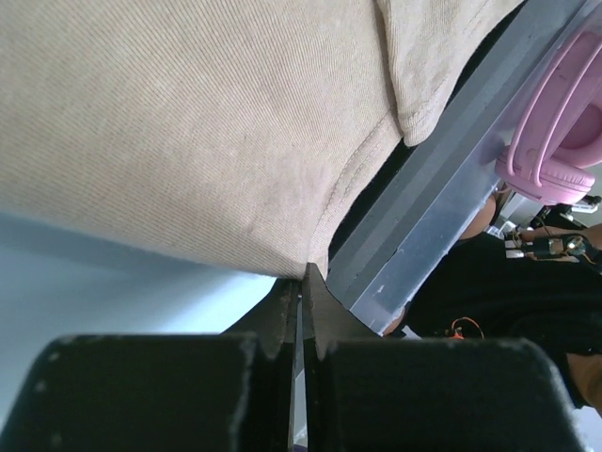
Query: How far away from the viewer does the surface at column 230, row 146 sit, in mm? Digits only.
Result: 99
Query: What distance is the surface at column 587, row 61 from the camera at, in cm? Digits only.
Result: 30.4
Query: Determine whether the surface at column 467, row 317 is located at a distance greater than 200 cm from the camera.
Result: No.
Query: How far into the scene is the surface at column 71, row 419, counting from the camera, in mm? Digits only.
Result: 29
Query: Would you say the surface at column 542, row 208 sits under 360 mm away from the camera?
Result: No.
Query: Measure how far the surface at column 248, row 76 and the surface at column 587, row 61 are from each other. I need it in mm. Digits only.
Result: 347
